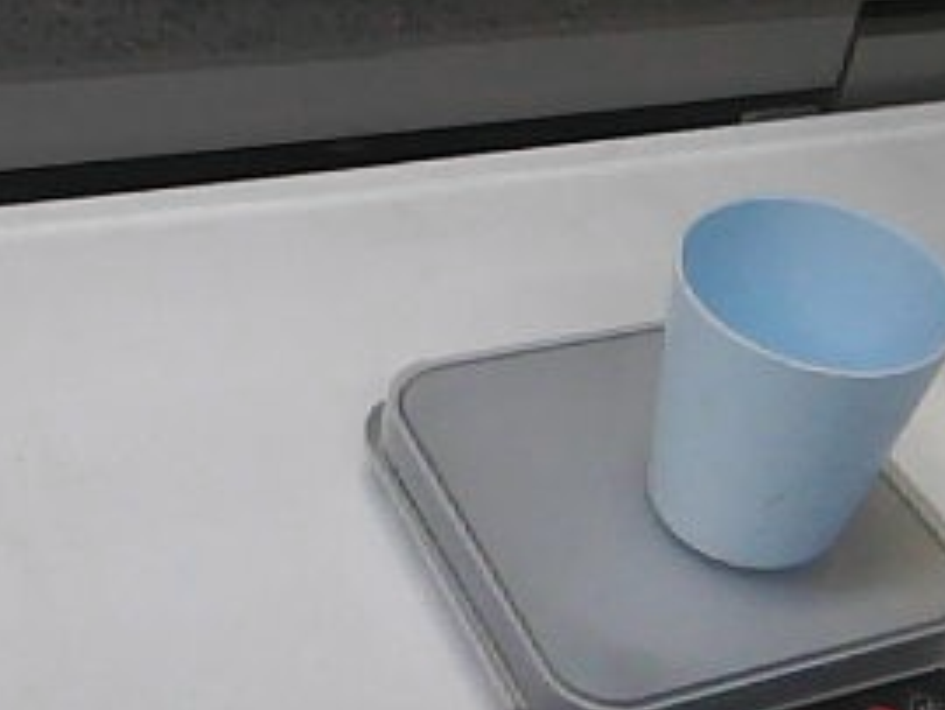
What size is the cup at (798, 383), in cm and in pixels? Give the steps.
Physical span ≈ 10.0 cm
Edges: (759, 567), (836, 208)
Span in the image = √((836 - 759)² + (567 - 208)²) = 367 px
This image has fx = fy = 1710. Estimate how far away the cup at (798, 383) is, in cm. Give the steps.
Depth = focal length · physical span / span in the image = 1710 · 10.0 / 367 = 46.6 cm
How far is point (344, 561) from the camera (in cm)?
51.5
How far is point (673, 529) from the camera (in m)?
0.482
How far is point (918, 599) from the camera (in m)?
0.482
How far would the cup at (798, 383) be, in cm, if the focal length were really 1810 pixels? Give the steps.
Depth = focal length · physical span / span in the image = 1810 · 10.0 / 367 = 49.3 cm
